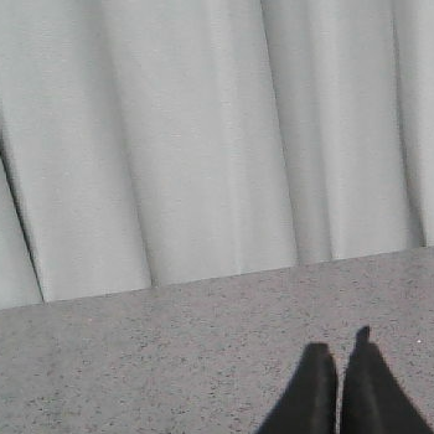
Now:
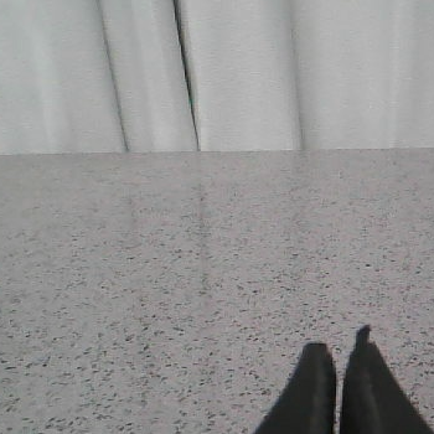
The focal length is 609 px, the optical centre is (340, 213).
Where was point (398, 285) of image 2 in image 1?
out of view
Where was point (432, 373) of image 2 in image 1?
out of view
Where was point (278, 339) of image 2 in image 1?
out of view
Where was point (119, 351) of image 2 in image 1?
out of view
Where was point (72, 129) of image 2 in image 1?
out of view
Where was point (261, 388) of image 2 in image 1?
out of view
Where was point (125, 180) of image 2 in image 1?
out of view
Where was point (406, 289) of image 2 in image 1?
out of view
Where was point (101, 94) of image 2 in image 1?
out of view
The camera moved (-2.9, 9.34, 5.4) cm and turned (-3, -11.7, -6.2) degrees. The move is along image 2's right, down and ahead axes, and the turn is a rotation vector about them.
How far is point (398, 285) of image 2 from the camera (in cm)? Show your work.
In image 1: out of view, so can't triangulate
Depth ≈ 35.6 cm
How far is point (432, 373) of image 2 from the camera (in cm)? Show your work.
In image 1: out of view, so can't triangulate
Depth ≈ 27.6 cm
